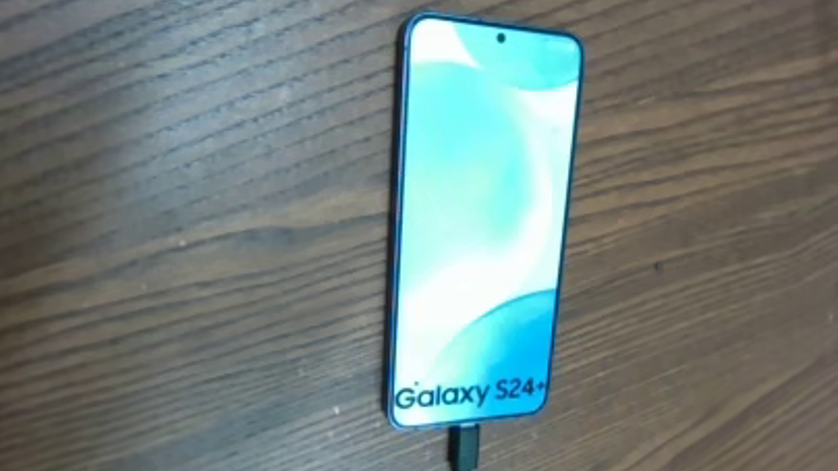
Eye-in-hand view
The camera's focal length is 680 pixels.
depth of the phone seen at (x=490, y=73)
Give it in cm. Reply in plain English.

The distance from the camera to the phone seen at (x=490, y=73) is 24.9cm.

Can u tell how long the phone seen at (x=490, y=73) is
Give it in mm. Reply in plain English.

Taking its longest dimension, the phone seen at (x=490, y=73) measures about 157mm.

